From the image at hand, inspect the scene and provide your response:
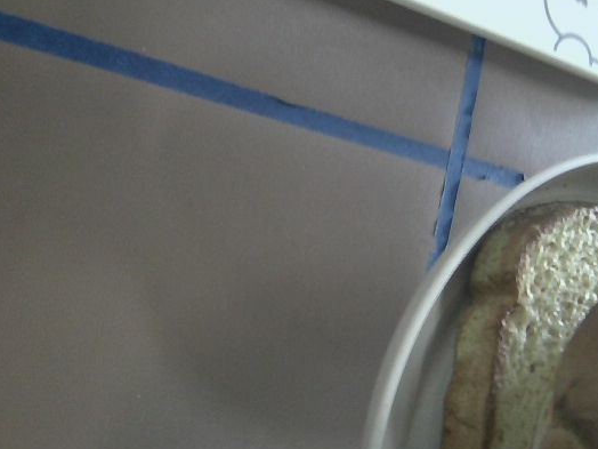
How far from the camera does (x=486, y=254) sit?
0.530ft

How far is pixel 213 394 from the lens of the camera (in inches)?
9.27

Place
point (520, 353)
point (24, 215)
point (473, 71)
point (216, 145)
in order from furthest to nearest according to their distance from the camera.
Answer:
1. point (473, 71)
2. point (216, 145)
3. point (24, 215)
4. point (520, 353)

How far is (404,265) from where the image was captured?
26.6cm

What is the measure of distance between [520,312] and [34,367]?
6.94 inches

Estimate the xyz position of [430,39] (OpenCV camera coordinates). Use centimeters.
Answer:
(6.6, -9.2, 26.0)

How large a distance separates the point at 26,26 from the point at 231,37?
0.08 metres

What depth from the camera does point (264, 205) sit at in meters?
0.24

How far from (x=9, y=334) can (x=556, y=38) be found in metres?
0.30

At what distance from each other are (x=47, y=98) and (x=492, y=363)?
0.585 ft

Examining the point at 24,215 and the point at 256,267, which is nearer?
the point at 24,215

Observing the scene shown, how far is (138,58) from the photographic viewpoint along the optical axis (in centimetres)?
21.0

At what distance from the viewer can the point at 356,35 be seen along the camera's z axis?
244mm

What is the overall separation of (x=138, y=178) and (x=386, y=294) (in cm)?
12.9

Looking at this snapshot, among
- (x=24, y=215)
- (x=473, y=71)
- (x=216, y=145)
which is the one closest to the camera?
(x=24, y=215)

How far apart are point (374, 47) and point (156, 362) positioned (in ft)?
0.56

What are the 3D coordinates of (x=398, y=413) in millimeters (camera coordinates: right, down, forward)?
(30, 56, 159)

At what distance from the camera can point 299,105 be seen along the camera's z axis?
23.7 centimetres

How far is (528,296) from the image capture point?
15.4cm

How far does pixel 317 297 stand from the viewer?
250 mm

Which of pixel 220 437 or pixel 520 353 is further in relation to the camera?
pixel 220 437

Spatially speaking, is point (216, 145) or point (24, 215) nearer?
point (24, 215)

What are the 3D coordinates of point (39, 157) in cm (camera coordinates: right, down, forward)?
(-9.6, -2.5, 20.1)
